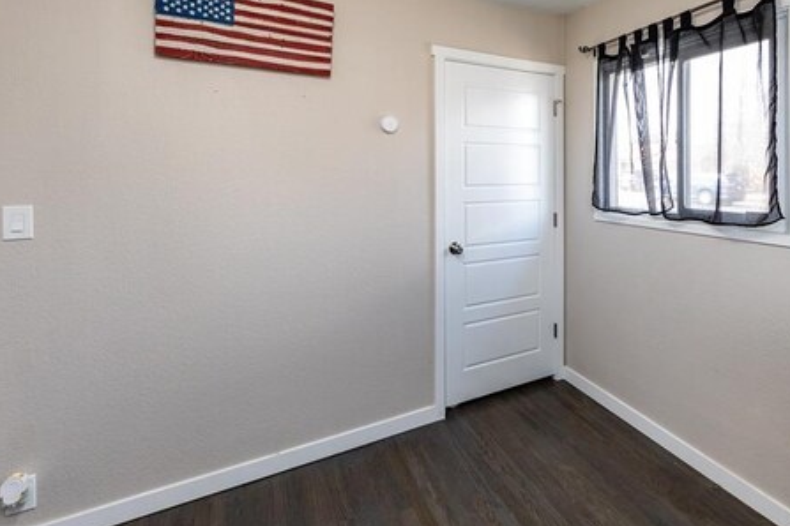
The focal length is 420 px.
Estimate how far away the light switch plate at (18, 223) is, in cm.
157.4
